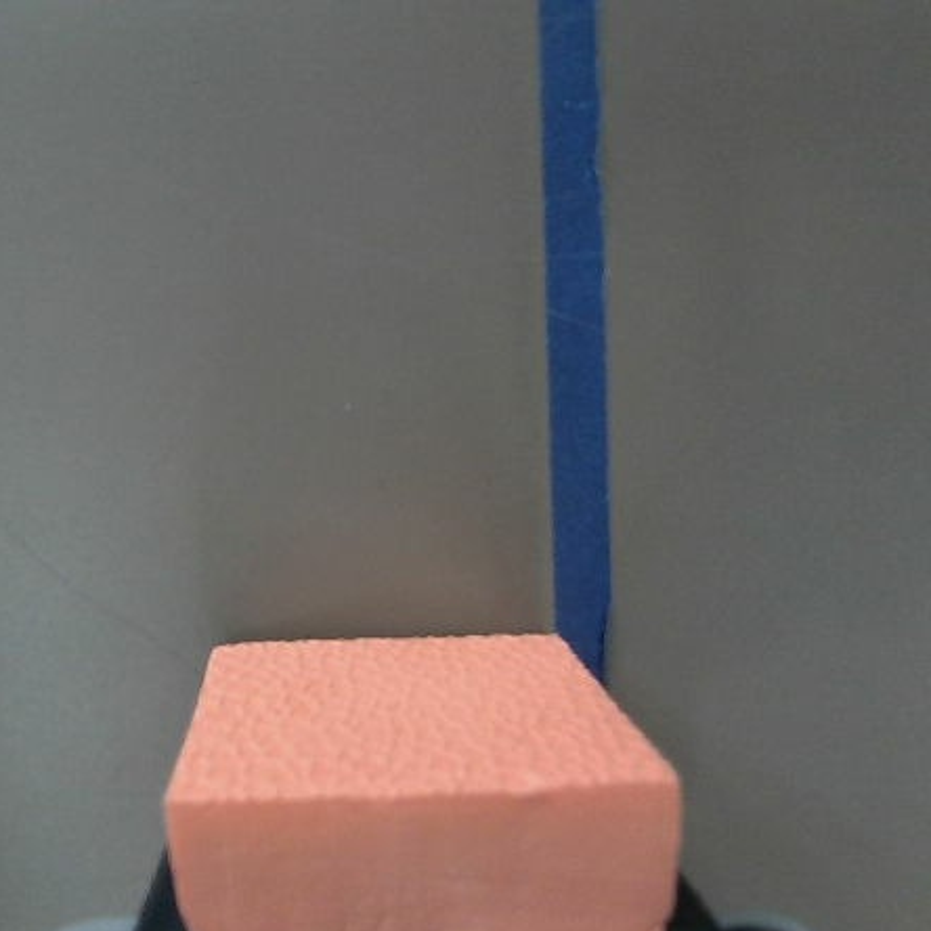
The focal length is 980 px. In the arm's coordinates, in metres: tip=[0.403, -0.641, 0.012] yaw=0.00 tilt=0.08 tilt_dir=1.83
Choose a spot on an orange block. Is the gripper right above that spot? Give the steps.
Orange block: pixel (414, 806)
Where the gripper would land: (403, 854)
Error right in the picture ≈ 0.000 m
Error up in the picture ≈ 0.024 m
Picture right, in the arm's axes = (cos(yaw), sin(yaw)) = (cos(0.00), sin(0.00)) = (1.000, 0.000)
Picture up, in the arm's axes = (-sin(yaw), cos(yaw)) = (0.000, 1.000)
Move = error right × picture right + error up × picture up = 0.000 × (1.000, 0.000) + 0.024 × (0.000, 1.000) = (0.000, 0.024) m
Goal = tip + move = (0.403, -0.641) + (0.000, 0.024) = (0.403, -0.617) m
Distance to move = √(0.000² + 0.024²) = 0.024 m
Lined up (within 0.02 m)? 0.024 ≥ 0.02, so no
